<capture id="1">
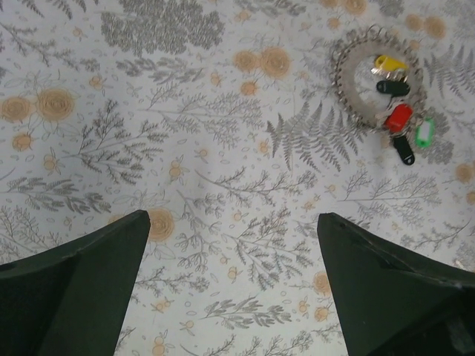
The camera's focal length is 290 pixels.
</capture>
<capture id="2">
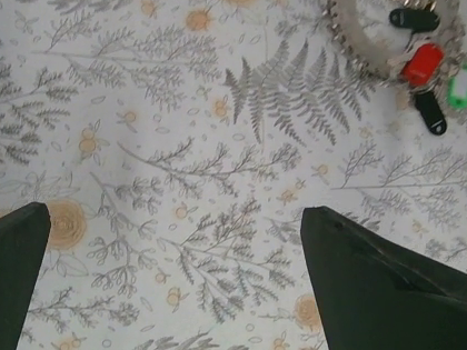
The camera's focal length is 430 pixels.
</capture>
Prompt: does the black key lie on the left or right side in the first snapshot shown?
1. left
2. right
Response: 2

